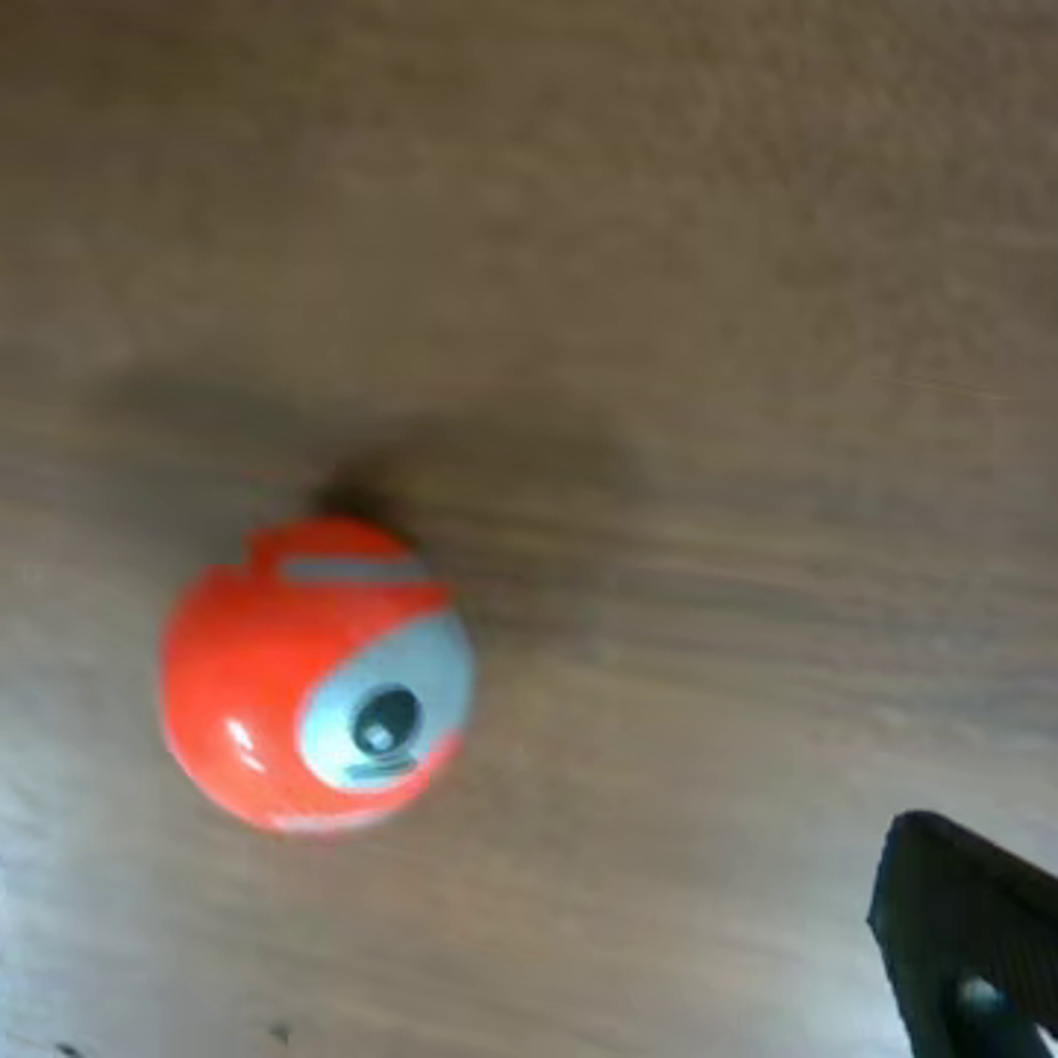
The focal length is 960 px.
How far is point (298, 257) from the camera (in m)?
0.207
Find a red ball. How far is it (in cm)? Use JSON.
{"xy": [321, 659], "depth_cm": 15.9}
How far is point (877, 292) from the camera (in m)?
0.193
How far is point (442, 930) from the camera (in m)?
0.223
